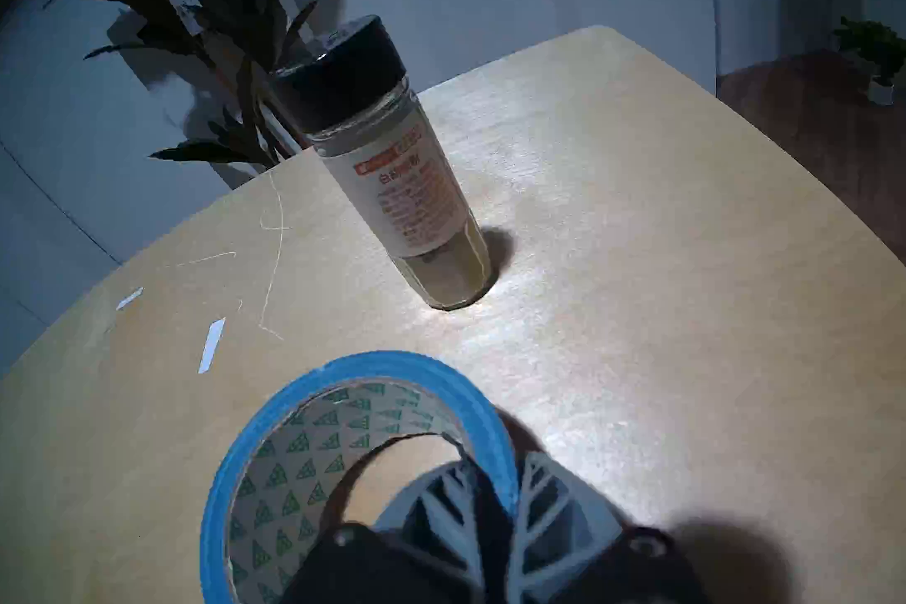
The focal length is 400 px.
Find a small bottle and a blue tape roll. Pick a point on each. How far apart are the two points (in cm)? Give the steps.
Small bottle: pixel (348, 96), depth ≈ 11.2 cm
Blue tape roll: pixel (492, 448), depth ≈ 10.0 cm
Difference in the image plane ≈ 10.8 cm
Depth difference = 11.2 − 10.0 = 1.2 cm
Distance = √(difference in the image plane² + depth difference²) = √(10.8² + 1.2²) = 10.9 cm
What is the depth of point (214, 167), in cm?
124.3
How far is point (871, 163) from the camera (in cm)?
104.7
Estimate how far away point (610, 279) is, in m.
0.18
